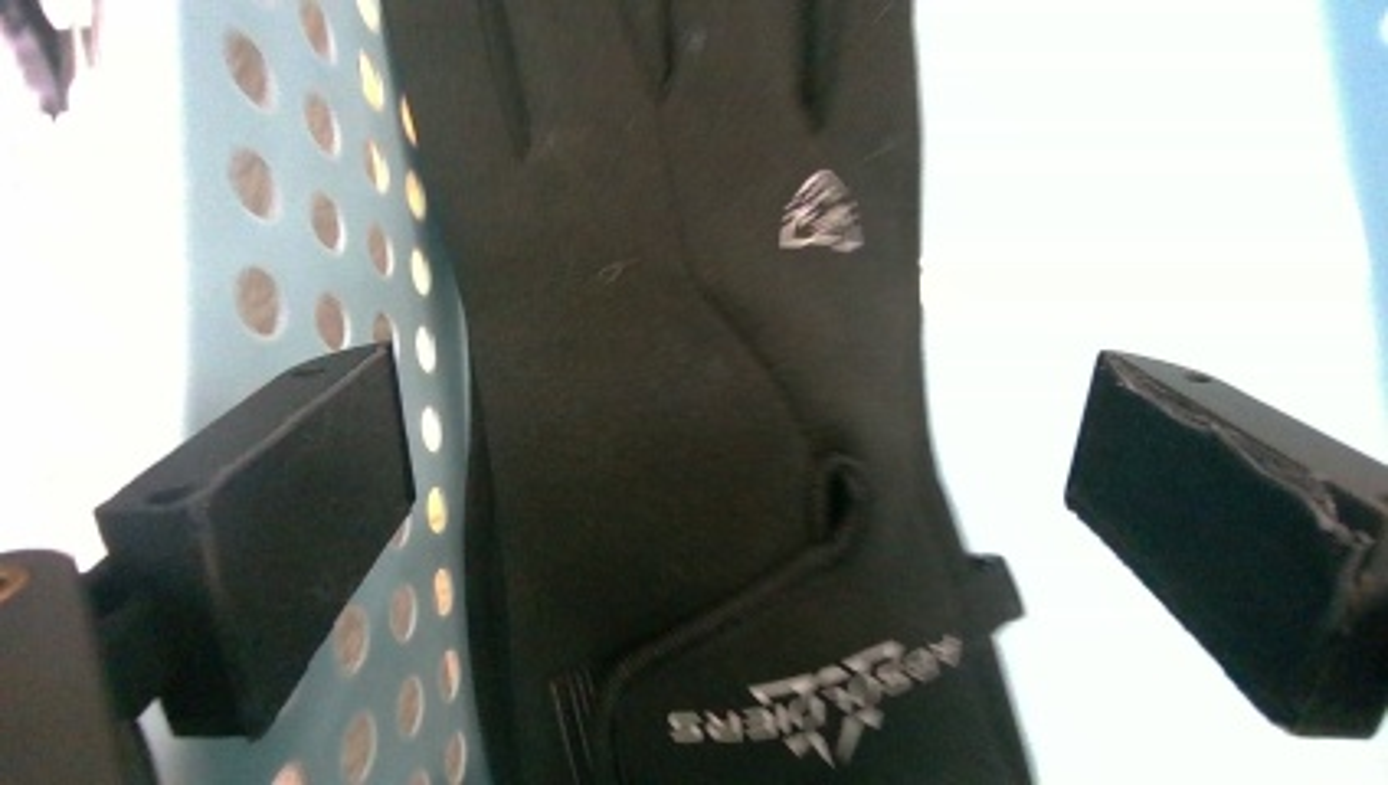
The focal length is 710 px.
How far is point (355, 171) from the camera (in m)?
0.115
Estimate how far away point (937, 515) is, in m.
0.127
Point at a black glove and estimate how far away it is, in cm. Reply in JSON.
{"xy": [734, 606], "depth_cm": 11.3}
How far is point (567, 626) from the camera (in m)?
0.116
